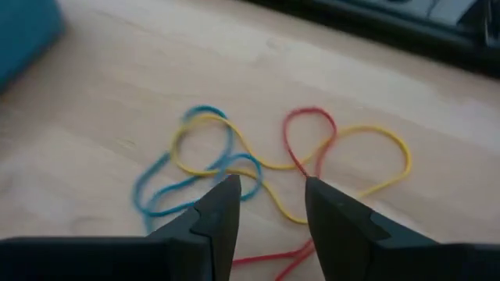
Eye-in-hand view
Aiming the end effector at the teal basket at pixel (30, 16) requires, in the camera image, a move up.
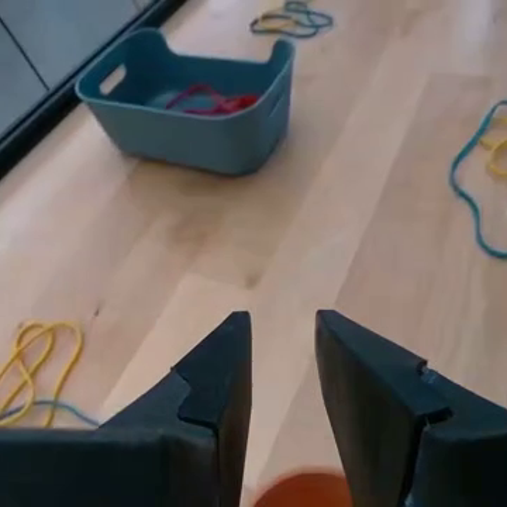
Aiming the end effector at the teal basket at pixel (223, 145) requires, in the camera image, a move up.
